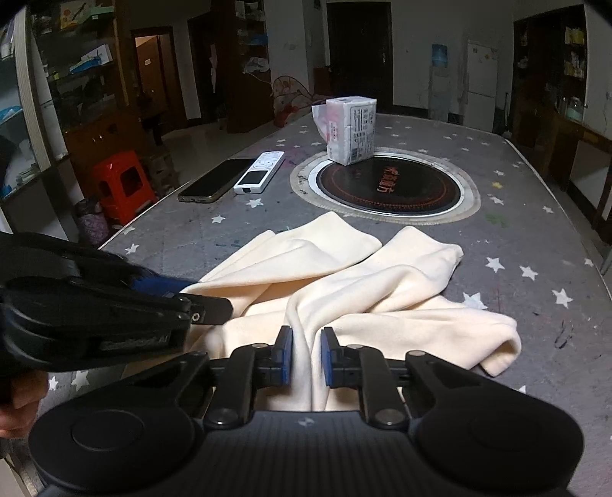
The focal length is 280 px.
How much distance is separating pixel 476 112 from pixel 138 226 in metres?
4.513

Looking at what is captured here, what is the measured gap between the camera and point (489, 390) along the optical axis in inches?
2.32

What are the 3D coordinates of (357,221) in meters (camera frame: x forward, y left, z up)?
(0.335, -0.062, 0.052)

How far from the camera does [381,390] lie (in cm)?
6.7

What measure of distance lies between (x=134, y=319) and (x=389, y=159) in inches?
20.50

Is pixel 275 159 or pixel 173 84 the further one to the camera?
pixel 173 84

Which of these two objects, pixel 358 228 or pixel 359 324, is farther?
pixel 358 228

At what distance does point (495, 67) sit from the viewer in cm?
264.2

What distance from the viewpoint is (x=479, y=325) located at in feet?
0.466

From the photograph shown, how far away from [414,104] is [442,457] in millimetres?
4964

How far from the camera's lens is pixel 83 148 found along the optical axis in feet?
4.602

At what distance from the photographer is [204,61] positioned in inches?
135.15

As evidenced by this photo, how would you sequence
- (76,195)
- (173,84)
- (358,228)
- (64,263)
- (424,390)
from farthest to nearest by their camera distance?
(173,84)
(76,195)
(358,228)
(64,263)
(424,390)

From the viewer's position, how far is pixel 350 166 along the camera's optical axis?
487 millimetres

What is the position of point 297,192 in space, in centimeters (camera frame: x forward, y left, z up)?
(40.8, 1.2, 10.6)

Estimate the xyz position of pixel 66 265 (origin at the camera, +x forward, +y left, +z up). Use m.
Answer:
(0.111, 0.127, -0.001)

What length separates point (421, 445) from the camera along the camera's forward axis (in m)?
0.045

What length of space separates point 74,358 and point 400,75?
4.965 meters

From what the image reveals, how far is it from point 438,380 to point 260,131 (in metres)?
3.792

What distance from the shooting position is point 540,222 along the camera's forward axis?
31.9cm

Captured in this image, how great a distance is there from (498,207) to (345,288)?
1.085 ft

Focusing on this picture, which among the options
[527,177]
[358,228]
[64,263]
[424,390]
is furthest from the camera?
[527,177]

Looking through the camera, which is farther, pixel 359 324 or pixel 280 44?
pixel 280 44
